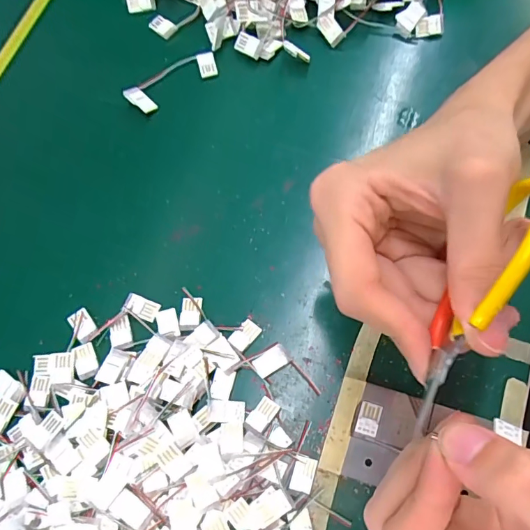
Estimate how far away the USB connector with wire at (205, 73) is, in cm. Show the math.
Edges: (129, 104), (214, 58)
True size ≈ 6.5 cm
Apparent size = √((214 − 129)² + (104 − 58)²) = 97 px
Focal length ≈ 440 px
Distance = focal length × true size / apparent size = 440 × 6.5 / 97 = 29.5 cm
